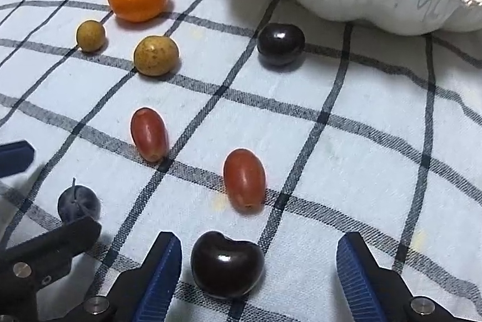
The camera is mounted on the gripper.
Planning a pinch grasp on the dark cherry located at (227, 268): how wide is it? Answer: 1.1 inches.
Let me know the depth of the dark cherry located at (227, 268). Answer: 4.8 inches.
